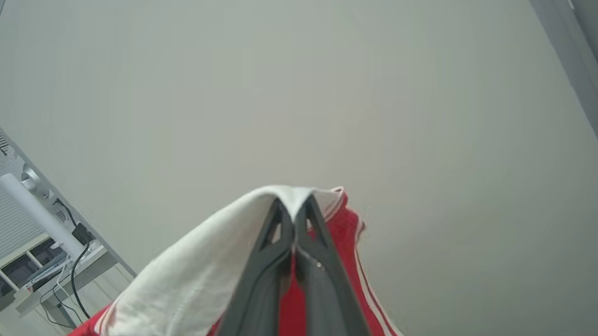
Checking: how far is the spot at (368, 175) from my camera right now?
1. 68.4 cm
2. 47.2 cm
Answer: 2.
What's the straight distance from the spot at (555, 205) over to the spot at (418, 53)?
1. 27.2 cm
2. 14.0 cm
Answer: 1.
What depth would a depth sensor at the camera report for the spot at (418, 53)?
1. 38.0 cm
2. 17.5 cm
3. 82.6 cm
4. 8.1 cm
Answer: 1.
Camera distance of the spot at (211, 99)?
1. 48.7 cm
2. 94.1 cm
Answer: 1.
Which is nearer in depth, the spot at (555, 205) or the spot at (187, 132)?
1. the spot at (187, 132)
2. the spot at (555, 205)
Answer: 2.
what's the real distance the spot at (483, 259) to the spot at (187, 132)
1. 52.3 cm
2. 93.7 cm
Answer: 1.
Depth reading at the spot at (226, 51)?
1. 29.2 cm
2. 67.9 cm
3. 44.5 cm
4. 103.6 cm
Answer: 3.
From where this photo was taken, how far away is the spot at (483, 259)?
1. 46.8 cm
2. 65.5 cm
3. 23.8 cm
4. 33.4 cm
Answer: 1.
